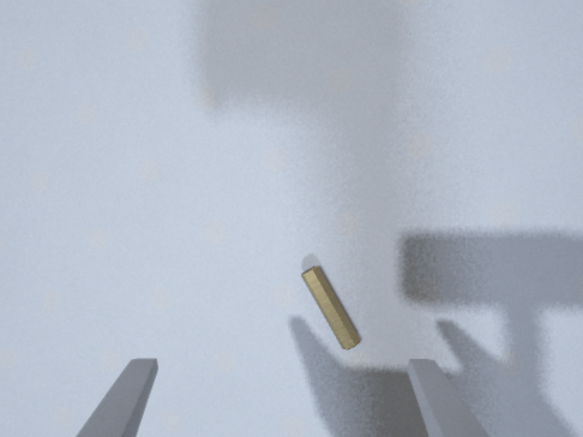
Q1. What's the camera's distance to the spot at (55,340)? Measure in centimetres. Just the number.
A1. 22.2

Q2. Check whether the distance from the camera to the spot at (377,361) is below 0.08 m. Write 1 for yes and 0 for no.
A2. 0

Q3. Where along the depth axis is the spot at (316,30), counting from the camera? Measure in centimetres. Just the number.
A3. 18.9

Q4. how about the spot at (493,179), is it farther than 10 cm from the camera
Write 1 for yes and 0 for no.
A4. 1

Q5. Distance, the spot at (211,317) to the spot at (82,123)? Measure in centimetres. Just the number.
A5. 12.8

